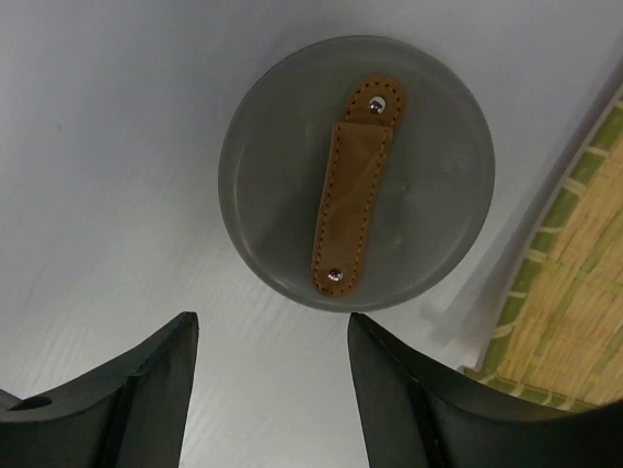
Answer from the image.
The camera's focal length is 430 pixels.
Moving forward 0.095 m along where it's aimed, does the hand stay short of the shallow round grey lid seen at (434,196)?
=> No.
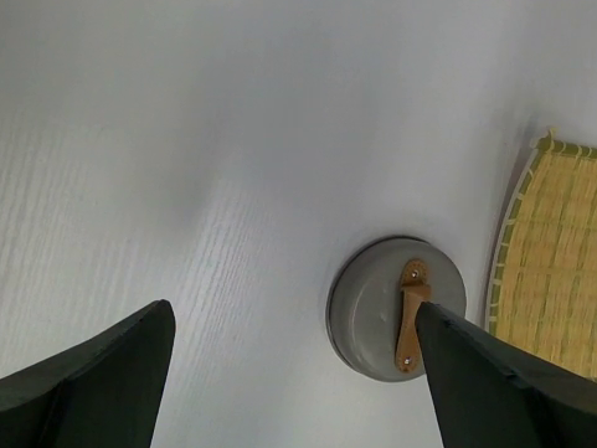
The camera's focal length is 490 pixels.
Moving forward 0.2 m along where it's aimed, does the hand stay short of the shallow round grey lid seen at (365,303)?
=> No.
